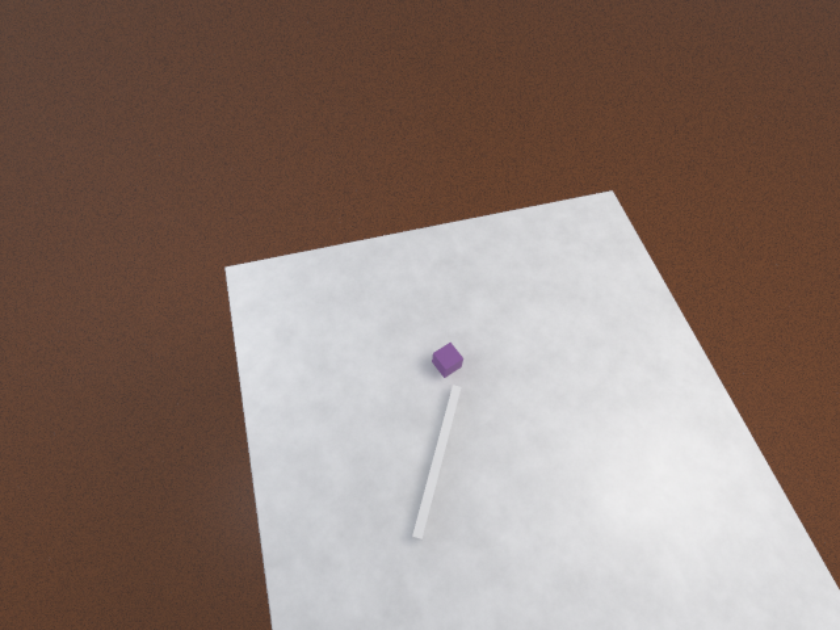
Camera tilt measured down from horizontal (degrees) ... 61
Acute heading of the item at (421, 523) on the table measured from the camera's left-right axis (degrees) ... 74
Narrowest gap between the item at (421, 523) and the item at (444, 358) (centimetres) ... 2.6
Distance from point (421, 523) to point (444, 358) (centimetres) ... 29.5
